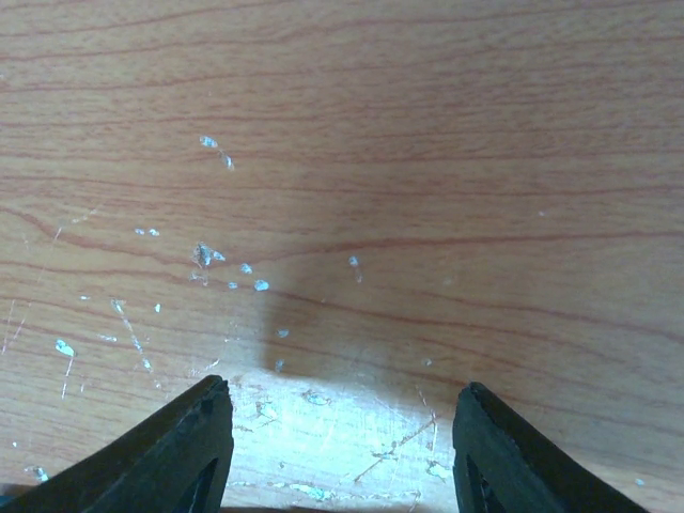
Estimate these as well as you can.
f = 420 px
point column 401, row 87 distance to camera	8.7cm
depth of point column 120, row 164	10.6cm
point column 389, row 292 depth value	9.6cm
